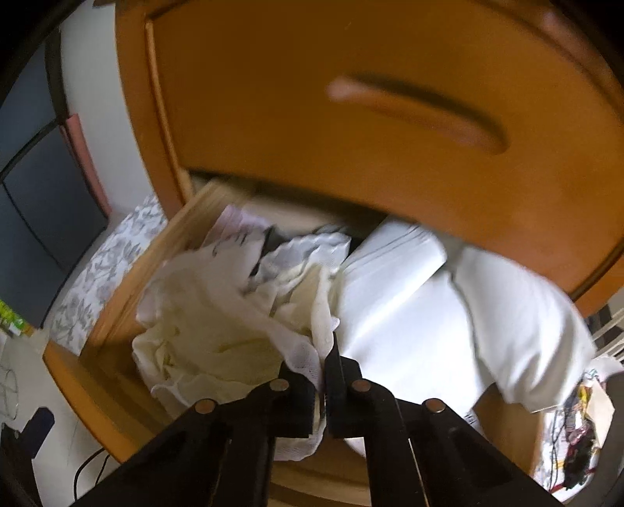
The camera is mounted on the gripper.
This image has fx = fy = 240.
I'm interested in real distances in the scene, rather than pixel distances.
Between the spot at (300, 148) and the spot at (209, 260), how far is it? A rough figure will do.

96 millimeters

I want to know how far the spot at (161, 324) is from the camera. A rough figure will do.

139 millimeters

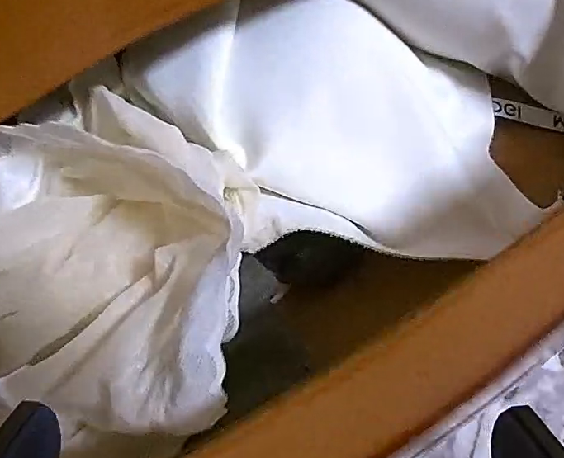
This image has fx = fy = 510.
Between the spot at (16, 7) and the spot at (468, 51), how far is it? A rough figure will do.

152 millimeters

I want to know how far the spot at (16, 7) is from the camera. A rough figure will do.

115 millimeters

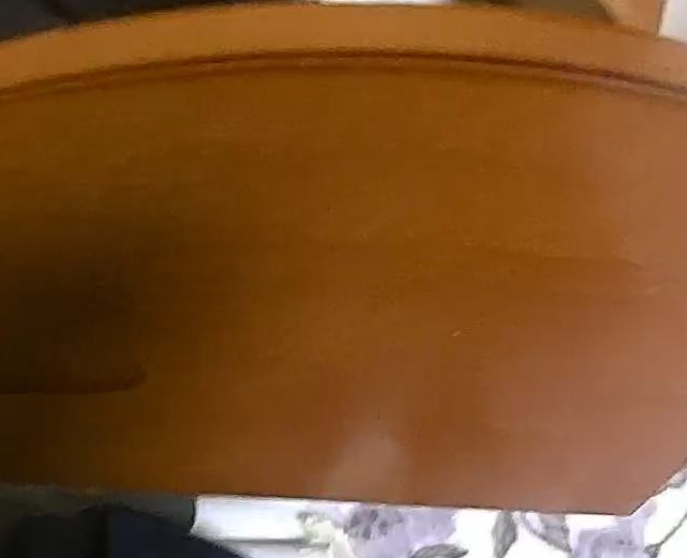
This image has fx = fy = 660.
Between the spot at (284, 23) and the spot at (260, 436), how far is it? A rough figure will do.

105 millimeters

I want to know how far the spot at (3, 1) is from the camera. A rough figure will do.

219 millimeters

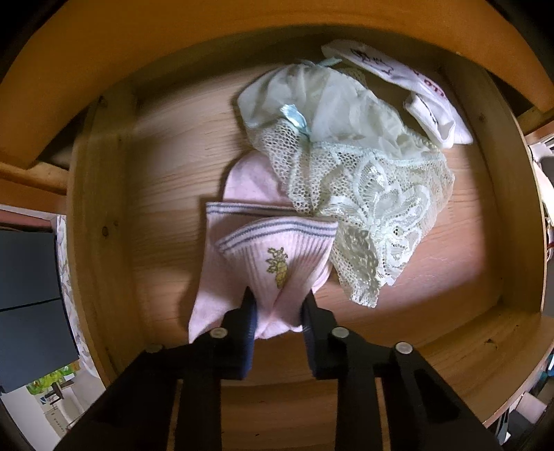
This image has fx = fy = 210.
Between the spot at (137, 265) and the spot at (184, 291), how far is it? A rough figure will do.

52 millimeters

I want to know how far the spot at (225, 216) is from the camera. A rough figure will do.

142 millimeters

